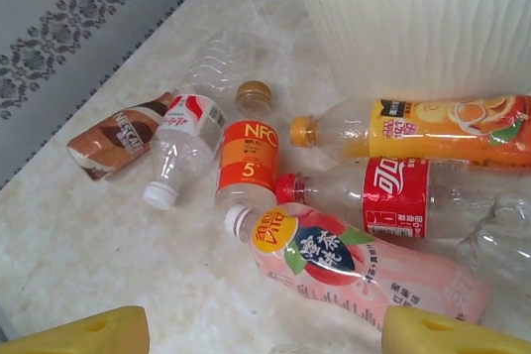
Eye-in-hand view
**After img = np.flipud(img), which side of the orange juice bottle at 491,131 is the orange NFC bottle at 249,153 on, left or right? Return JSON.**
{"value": "left"}

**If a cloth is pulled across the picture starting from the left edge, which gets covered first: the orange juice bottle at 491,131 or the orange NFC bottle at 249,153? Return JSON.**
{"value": "the orange NFC bottle"}

